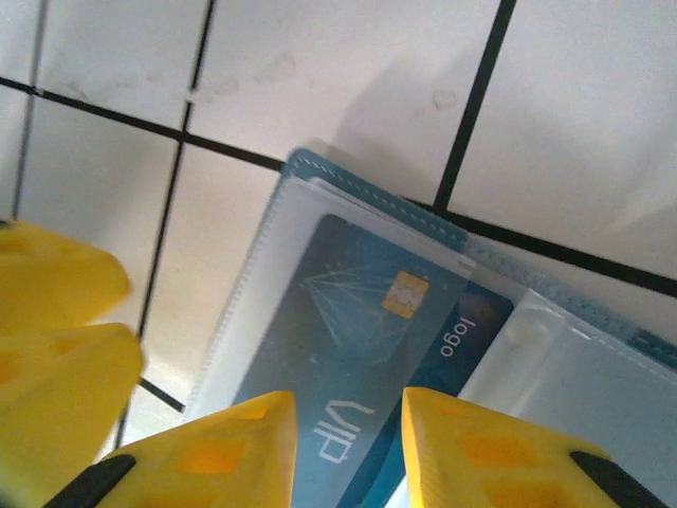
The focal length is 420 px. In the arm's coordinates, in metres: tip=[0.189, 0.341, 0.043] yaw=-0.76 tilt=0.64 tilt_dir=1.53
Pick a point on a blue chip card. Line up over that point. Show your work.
Blue chip card: at (349, 329)
Going straight down, the gripper lands at: (377, 389)
Gap right in the picture ≈ -0.005 m
Gap up in the picture ≈ 0.016 m
Picture right, in the arm's axes = (cos(yaw), sin(yaw)) = (cos(-0.76), sin(-0.76)) = (0.725, -0.689)
Picture up, in the arm's axes = (-sin(yaw), cos(yaw)) = (0.689, 0.725)
Move = gap right × picture right + gap up × picture up = -0.005 × (0.725, -0.689) + 0.016 × (0.689, 0.725) = (0.007, 0.015) m
New position = tip + move = (0.189, 0.341) + (0.007, 0.015) = (0.196, 0.356) m
Length of the move = √(0.007² + 0.015²) = 0.017 m
Lined up to begin with (within 0.02 m)? 0.017 < 0.02, so yes
